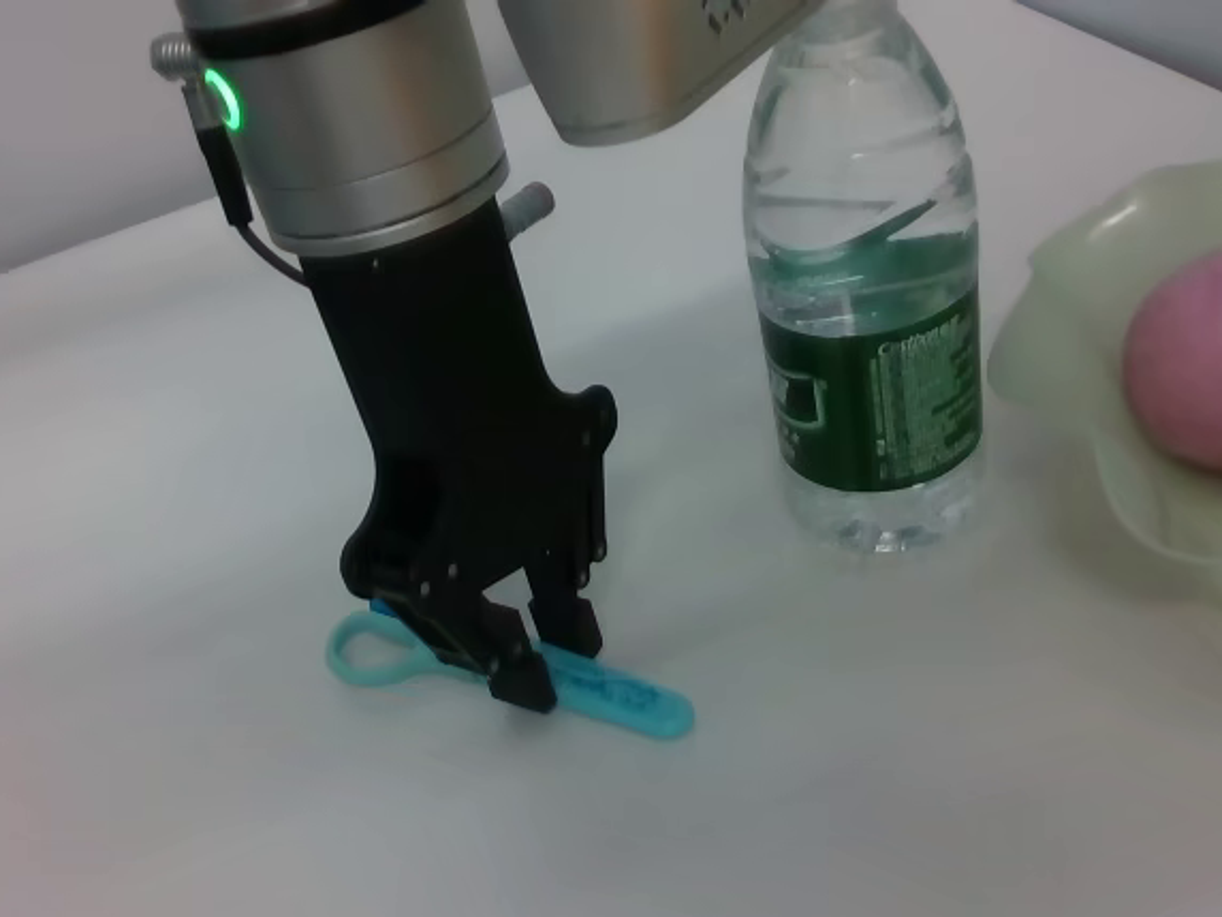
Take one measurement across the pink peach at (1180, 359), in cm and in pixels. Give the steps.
Physical size ≈ 5.4 cm
Opposite edges: (1180, 270), (1180, 460)
Size in pixels = 460 - 270 = 190 px
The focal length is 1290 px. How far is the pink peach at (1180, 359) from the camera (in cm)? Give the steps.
Depth = focal length · physical size / size in pixels = 1290 · 5.4 / 190 = 36.7 cm
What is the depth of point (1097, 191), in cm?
51.6
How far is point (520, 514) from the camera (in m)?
0.32
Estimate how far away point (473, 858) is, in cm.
33.7
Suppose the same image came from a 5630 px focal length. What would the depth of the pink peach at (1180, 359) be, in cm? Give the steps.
Depth = focal length · physical size / size in pixels = 5630 · 5.4 / 190 = 160.0 cm
